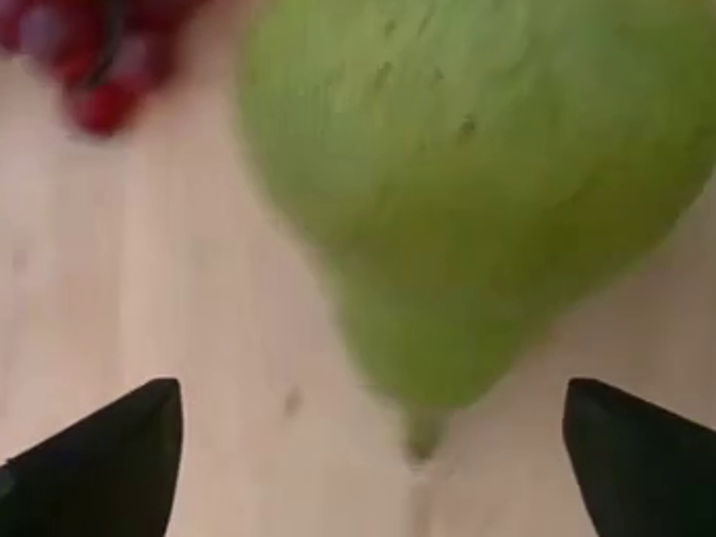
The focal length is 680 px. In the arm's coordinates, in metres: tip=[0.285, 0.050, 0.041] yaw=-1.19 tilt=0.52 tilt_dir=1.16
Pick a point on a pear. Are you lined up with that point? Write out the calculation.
Pear: at (481, 148)
Where the gripper would land: (403, 405)
Error right in the image ≈ 0.019 m
Error up in the image ≈ 0.039 m
Image right, in the arm's axes = (cos(yaw), sin(yaw)) = (cos(-1.19), sin(-1.19)) = (0.372, -0.928)
Image up, in the arm's axes = (-sin(yaw), cos(yaw)) = (0.928, 0.372)
Move = error right × image right + error up × image up = 0.019 × (0.372, -0.928) + 0.039 × (0.928, 0.372) = (0.043, -0.003) m
Goal = tip + move = (0.285, 0.050) + (0.043, -0.003) = (0.328, 0.047) m
Distance to move = √(0.043² + (-0.003)²) = 0.043 m
Lined up (within 0.02 m)? 0.043 ≥ 0.02, so no
